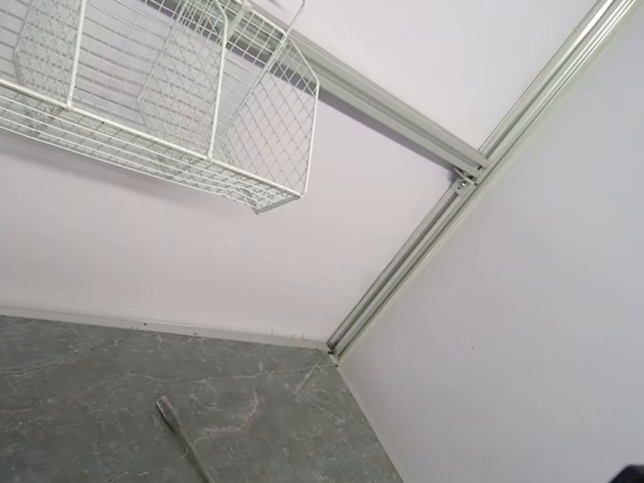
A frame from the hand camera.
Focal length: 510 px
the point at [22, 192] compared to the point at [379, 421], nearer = point at [22, 192]
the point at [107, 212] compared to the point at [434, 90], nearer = point at [107, 212]
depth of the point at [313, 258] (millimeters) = 824
